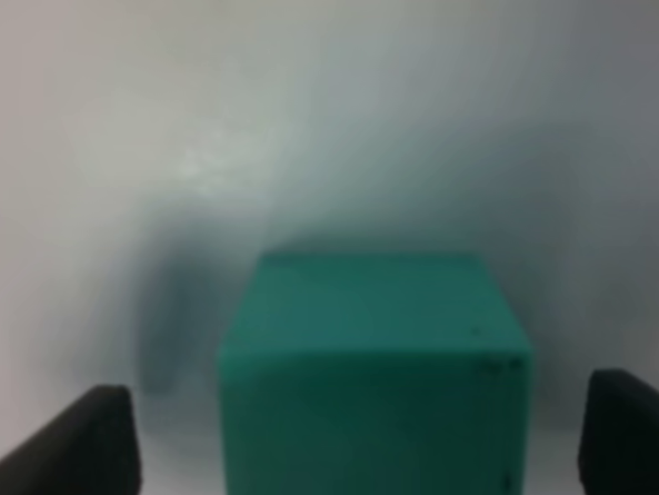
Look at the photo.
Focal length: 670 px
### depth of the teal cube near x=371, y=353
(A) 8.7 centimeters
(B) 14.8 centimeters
(A)

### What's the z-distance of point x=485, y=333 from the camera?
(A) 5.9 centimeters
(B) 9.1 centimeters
(B)

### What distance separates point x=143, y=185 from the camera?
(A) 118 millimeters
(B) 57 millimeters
(A)

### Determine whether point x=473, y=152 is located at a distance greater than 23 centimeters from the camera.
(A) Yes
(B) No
(B)

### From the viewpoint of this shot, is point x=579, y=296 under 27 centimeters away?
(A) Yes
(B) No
(A)

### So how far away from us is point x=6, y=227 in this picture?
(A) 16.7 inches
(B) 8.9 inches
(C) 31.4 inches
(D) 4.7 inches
(D)

